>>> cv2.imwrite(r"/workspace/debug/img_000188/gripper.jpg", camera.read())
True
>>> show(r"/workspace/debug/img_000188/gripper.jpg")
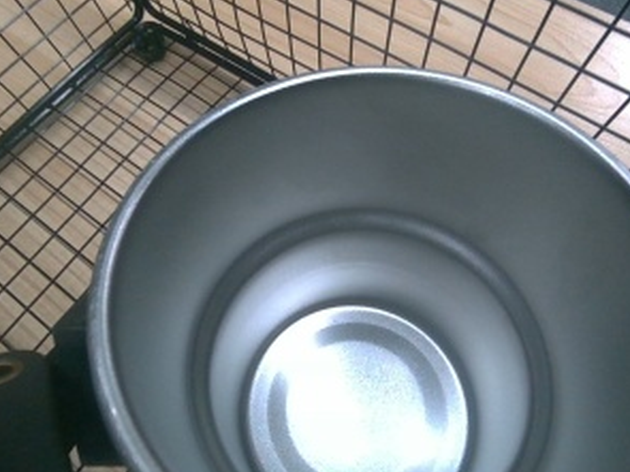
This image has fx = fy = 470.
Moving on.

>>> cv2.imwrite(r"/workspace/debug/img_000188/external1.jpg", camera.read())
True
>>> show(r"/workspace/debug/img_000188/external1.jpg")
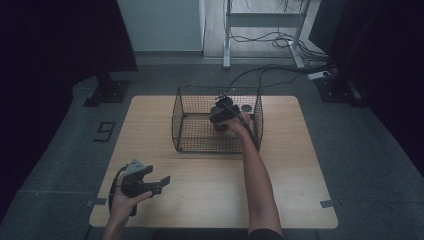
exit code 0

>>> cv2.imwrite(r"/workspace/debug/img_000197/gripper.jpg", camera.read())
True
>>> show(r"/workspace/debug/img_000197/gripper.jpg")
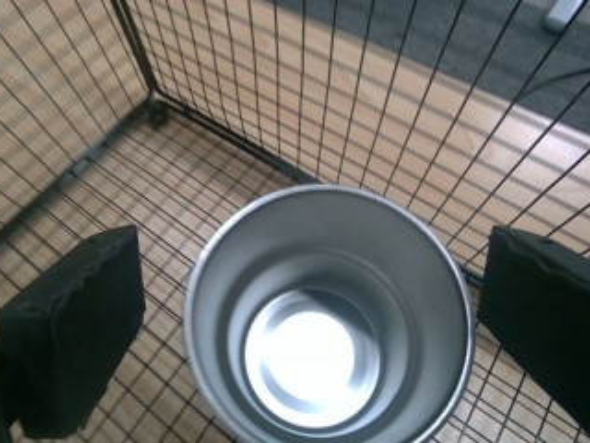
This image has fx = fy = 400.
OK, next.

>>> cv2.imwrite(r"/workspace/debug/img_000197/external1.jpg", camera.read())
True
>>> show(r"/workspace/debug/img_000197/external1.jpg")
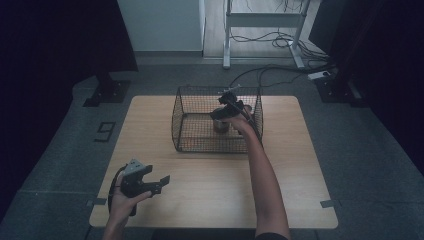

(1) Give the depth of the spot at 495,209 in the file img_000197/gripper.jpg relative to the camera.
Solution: about 22.7 cm
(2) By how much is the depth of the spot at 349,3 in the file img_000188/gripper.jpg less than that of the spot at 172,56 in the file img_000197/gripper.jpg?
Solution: 6.2 cm
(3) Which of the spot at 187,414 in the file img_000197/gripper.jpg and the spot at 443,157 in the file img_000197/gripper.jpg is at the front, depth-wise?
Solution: the spot at 187,414 in the file img_000197/gripper.jpg
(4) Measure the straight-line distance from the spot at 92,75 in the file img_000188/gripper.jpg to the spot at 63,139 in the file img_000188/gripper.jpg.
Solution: about 3.3 cm
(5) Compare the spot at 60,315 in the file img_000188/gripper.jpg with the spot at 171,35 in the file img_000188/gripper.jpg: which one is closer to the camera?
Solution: the spot at 60,315 in the file img_000188/gripper.jpg
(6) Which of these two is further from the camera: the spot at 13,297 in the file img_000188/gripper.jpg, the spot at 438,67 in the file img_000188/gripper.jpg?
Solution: the spot at 438,67 in the file img_000188/gripper.jpg
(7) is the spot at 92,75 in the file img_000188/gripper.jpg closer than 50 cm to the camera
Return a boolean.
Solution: true
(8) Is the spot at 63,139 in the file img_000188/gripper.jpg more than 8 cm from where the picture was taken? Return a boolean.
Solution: true
